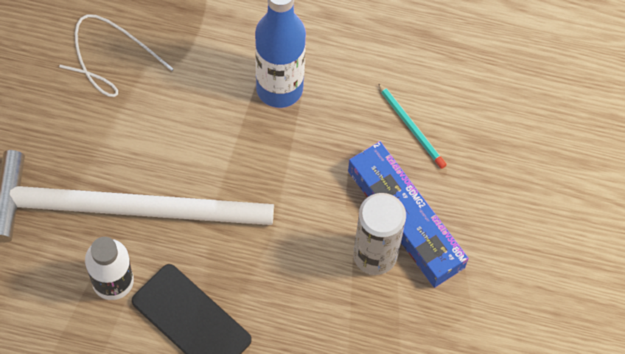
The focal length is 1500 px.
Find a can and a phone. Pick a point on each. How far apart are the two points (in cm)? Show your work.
Can: pixel (379, 234), depth ≈ 168.0 cm
Phone: pixel (189, 315), depth ≈ 176.6 cm
Difference in the image plane ≈ 24.1 cm
Depth difference = 176.6 − 168.0 = 8.6 cm
Distance = √(difference in the image plane² + depth difference²) = √(24.1² + 8.6²) = 25.6 cm
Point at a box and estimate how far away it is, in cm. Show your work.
Pixel: (420, 219)
Edges: (362, 152), (453, 275)
Size in pixels = √((453 − 362)² + (275 − 152)²) = 153 px
Real size ≈ 18.7 cm
Depth = focal length × real size ÷ size in pixels = 1500 × 18.7 ÷ 153 = 183.3 cm
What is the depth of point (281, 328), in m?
1.771
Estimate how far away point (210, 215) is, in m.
1.804
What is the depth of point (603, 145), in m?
1.878
